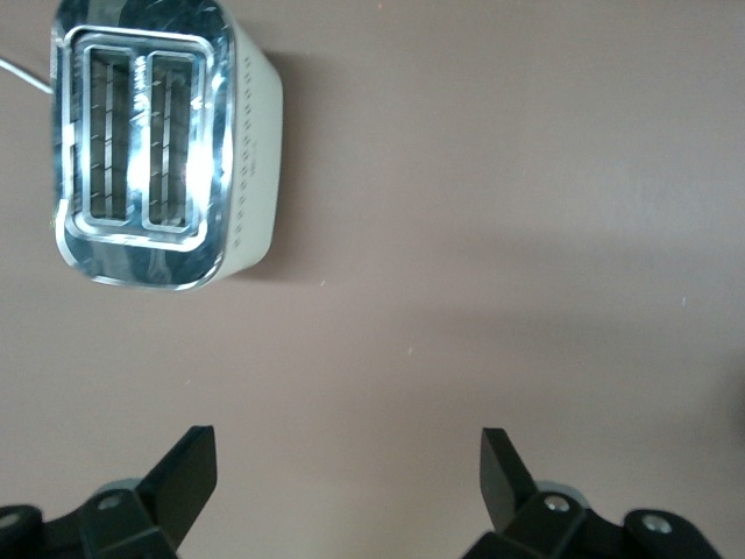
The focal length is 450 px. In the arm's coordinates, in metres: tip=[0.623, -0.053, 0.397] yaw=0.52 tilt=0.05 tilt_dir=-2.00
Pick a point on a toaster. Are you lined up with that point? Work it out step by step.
Toaster: at (163, 146)
Where the gripper would land: (382, 295)
Gap right in the picture ~ -0.187 m
Gap up in the picture ~ 0.160 m
Picture right, in the arm's axes = (cos(yaw), sin(yaw)) = (cos(0.52), sin(0.52)) = (0.868, 0.497)
Picture up, in the arm's axes = (-sin(yaw), cos(yaw)) = (-0.497, 0.868)
Move = gap right * picture right + gap up * picture up = -0.187 * (0.868, 0.497) + 0.160 * (-0.497, 0.868) = (-0.242, 0.046) m
Target = tip + move = (0.623, -0.053) + (-0.242, 0.046) = (0.381, -0.007) m
Distance to move = sqrt((-0.242)**2 + 0.046**2) = 0.246 m
Lined up (within 0.02 m)? 0.246 >= 0.02, so no
